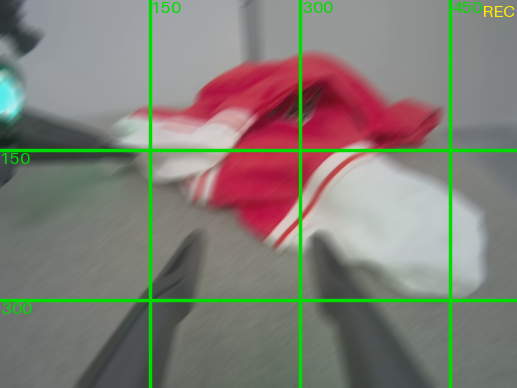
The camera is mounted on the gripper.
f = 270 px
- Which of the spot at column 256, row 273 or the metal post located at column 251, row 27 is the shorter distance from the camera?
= spot at column 256, row 273
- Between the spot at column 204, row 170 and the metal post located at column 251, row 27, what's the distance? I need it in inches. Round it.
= 19
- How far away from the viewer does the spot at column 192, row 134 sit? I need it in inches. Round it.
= 9
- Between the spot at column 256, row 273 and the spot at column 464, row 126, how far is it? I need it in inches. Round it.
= 40
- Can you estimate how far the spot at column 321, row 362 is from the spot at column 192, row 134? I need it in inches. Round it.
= 8
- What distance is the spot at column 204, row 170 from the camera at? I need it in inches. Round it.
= 8
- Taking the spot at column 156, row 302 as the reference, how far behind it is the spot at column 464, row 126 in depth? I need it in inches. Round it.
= 32
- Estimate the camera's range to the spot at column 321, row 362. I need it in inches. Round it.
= 6
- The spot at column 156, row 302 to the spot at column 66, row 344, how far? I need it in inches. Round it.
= 5
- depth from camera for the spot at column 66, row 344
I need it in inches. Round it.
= 6
